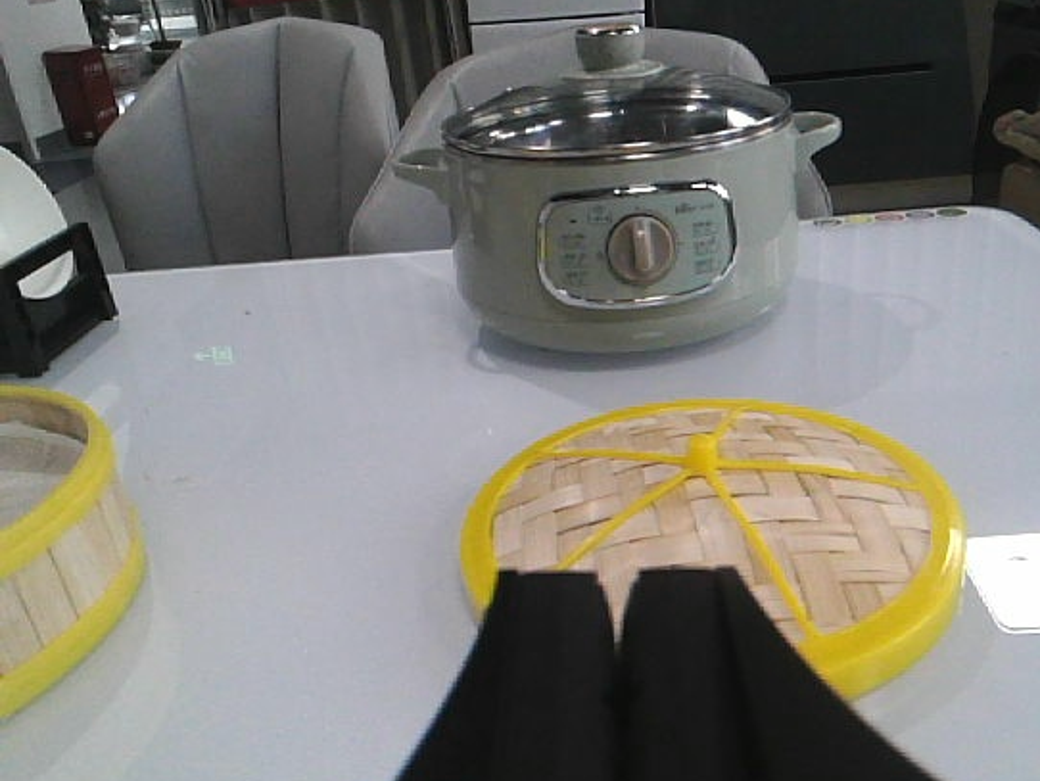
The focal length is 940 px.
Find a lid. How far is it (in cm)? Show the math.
Location: (714, 520)
Edge pixels: (491, 479), (961, 583)
Span in pixels = sqrt((961 - 491)**2 + (583 - 479)**2) = 481 px
Physical span ~ 21.9 cm
Distance = focal length * physical span / span in pixels = 940 * 21.9 / 481 = 42.8 cm
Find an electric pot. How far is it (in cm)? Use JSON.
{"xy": [620, 213], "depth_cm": 55.8}
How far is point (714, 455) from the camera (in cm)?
42.5
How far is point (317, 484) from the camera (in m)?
0.517
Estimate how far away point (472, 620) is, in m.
0.403
